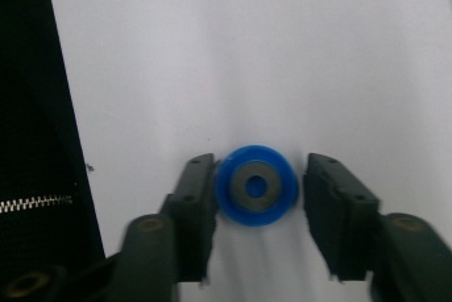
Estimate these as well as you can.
The small round blue wheel has a width of 3 centimetres.
